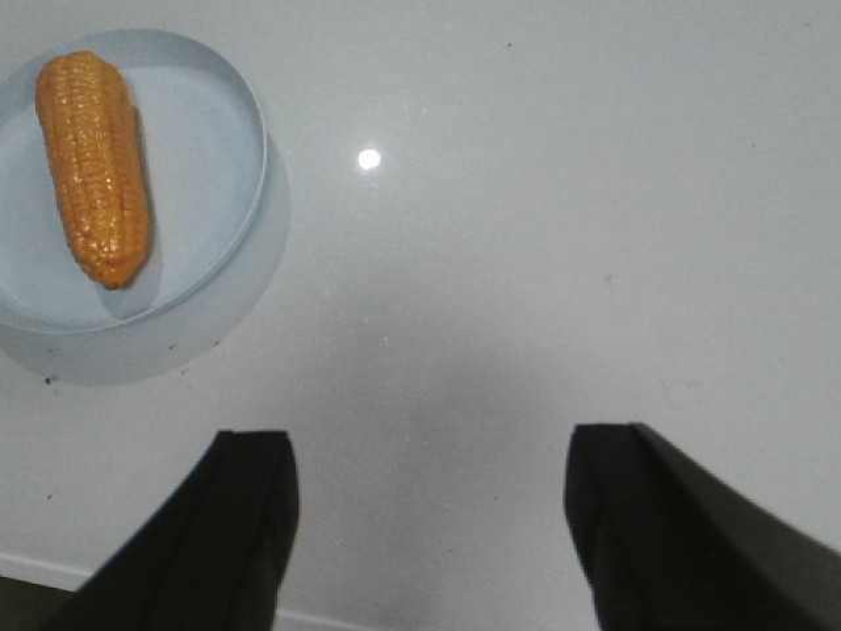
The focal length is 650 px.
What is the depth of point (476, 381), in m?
0.314
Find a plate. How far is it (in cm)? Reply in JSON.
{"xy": [203, 130], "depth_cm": 37.3}
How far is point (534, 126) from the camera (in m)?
0.356
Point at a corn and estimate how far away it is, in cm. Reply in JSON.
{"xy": [83, 104], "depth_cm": 33.3}
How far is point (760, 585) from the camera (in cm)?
7.0
